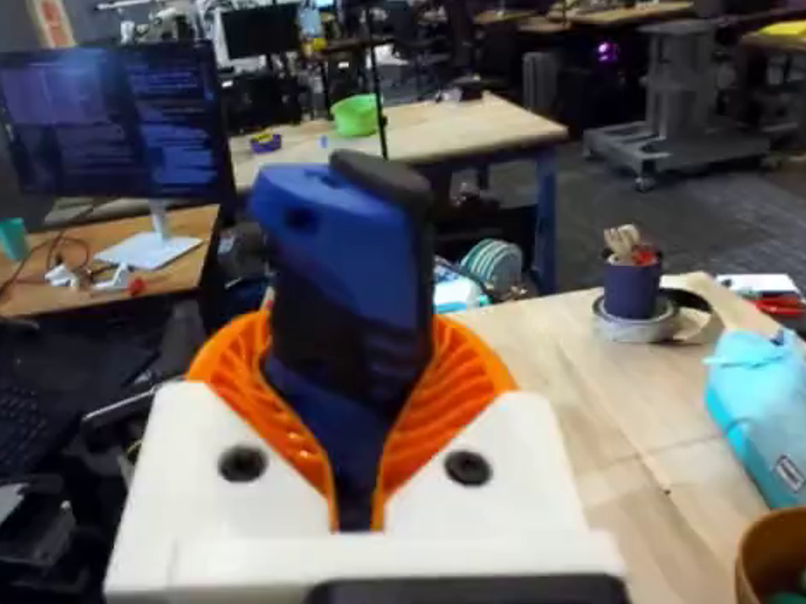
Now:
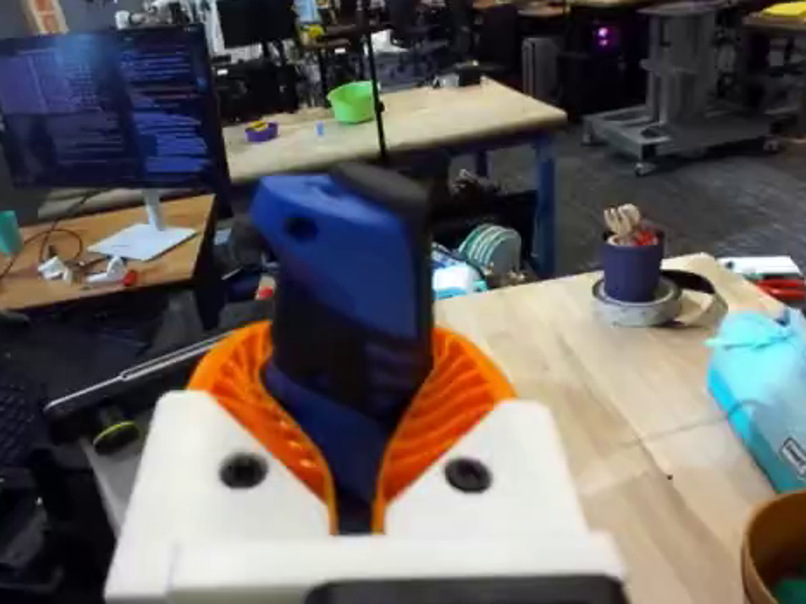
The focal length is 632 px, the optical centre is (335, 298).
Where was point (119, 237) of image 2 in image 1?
[126, 245]
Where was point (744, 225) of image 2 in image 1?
[743, 241]
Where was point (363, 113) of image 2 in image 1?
[366, 125]
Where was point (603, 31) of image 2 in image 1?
[603, 48]
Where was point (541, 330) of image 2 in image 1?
[542, 345]
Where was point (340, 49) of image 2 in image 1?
[344, 63]
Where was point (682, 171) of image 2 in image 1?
[681, 187]
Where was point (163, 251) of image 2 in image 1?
[169, 260]
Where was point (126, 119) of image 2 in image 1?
[135, 132]
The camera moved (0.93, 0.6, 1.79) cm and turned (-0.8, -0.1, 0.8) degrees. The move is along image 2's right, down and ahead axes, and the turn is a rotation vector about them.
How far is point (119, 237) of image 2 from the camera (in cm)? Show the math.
Match in image 1: (126, 245)
Lens distortion: small
Corrected for the turn = (126, 245) rotated by (0.8, 0.1, -0.8) degrees = (126, 239)
Parallax in x = 126 - 119 = 7 px, too small to triangulate
Depth by eye ≈ 149.3 cm
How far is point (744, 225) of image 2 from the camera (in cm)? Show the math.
Match in image 1: (743, 241)
Lens distortion: small
Corrected for the turn = (743, 241) rotated by (0.8, 0.1, -0.8) degrees = (744, 226)
Parallax in y = 226 - 225 = 1 px, too small to triangulate
Depth by eye ≈ 268.1 cm
